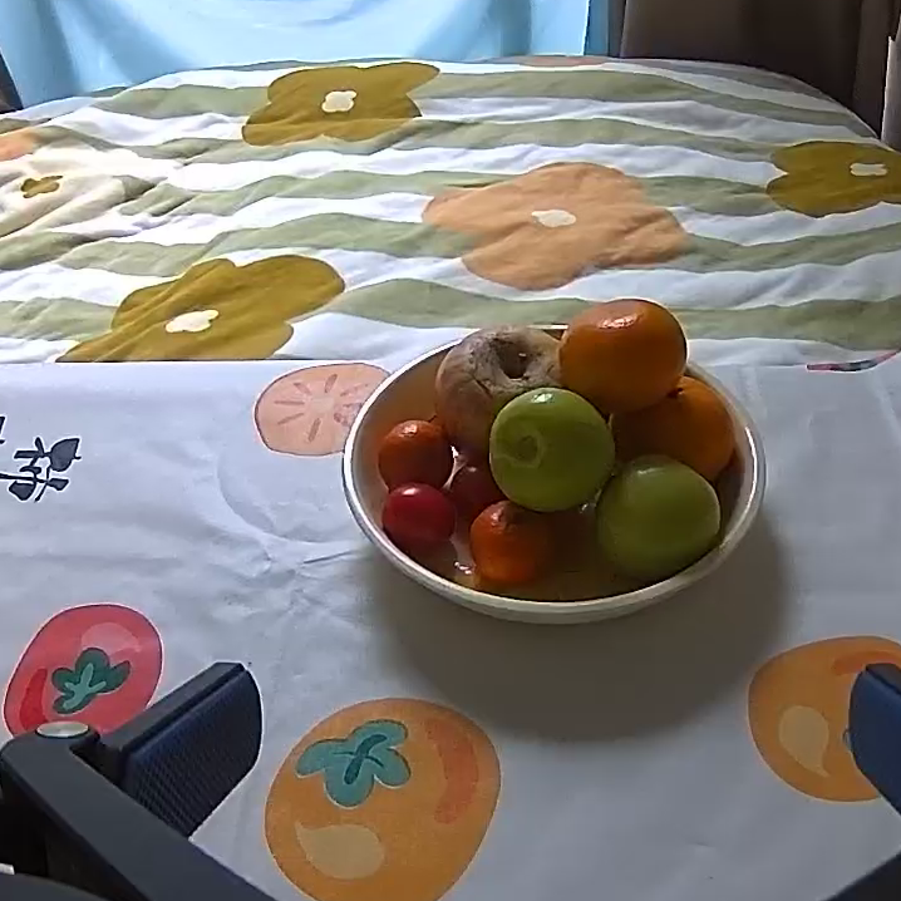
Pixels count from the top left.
Q: For the shortest reach from an image edge to the bowl near x=586, y=589, should the arm enter from the right or left edge?
A: right
Q: Is the horizontal gap from the large orange near x=621, y=350 to the left edge bigger than half the image width?
A: yes
